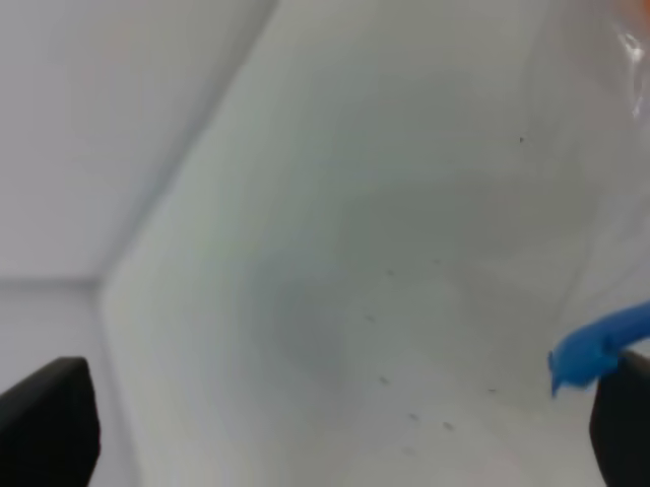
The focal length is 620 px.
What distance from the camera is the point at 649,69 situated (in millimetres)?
243

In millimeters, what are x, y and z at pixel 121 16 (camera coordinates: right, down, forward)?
(-132, -145, 406)

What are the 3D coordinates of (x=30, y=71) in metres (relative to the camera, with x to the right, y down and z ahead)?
(-0.200, -0.115, 0.425)

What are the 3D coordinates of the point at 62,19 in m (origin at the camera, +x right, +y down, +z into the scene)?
(-0.168, -0.141, 0.400)

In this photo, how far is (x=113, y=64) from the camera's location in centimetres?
43.2

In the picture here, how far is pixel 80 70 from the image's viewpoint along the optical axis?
0.431m

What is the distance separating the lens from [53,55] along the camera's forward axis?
0.418 meters

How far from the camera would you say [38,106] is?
449 millimetres

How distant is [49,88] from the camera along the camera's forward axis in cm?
43.9

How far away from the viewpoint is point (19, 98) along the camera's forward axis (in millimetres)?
441

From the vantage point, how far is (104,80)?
0.441 meters

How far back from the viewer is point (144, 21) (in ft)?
1.349
